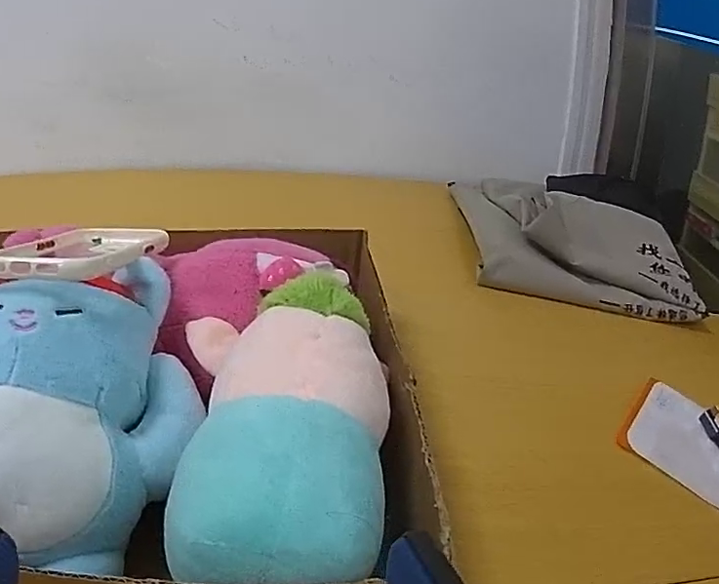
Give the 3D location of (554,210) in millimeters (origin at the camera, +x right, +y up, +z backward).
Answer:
(231, 98, -676)

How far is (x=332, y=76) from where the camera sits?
906 mm

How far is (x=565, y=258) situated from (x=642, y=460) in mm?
295

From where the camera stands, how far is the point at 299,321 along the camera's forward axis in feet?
0.953

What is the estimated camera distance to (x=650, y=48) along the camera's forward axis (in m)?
0.885

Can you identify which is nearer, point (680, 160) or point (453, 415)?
point (453, 415)

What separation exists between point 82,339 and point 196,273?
0.103 metres

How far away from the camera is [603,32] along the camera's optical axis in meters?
0.899

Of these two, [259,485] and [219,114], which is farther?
[219,114]

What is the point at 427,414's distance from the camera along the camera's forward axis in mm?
437

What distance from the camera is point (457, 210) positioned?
2.868 ft

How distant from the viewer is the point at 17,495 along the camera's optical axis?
0.711 ft

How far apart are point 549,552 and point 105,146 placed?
87.2cm

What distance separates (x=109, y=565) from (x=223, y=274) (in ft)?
0.591

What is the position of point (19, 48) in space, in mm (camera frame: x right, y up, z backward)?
(-512, 416, -801)

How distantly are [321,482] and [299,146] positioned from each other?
31.37 inches

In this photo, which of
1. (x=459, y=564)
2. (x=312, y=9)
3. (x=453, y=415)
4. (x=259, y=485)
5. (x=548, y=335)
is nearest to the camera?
(x=259, y=485)

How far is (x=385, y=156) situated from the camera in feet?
3.201

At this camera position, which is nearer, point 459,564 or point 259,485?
point 259,485

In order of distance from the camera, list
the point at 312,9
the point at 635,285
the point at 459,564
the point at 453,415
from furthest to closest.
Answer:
the point at 312,9 → the point at 635,285 → the point at 453,415 → the point at 459,564

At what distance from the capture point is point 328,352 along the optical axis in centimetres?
27.7

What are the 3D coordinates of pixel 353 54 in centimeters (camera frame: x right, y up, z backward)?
(0.7, 37.1, -89.3)

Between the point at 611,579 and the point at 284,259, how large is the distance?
277 millimetres
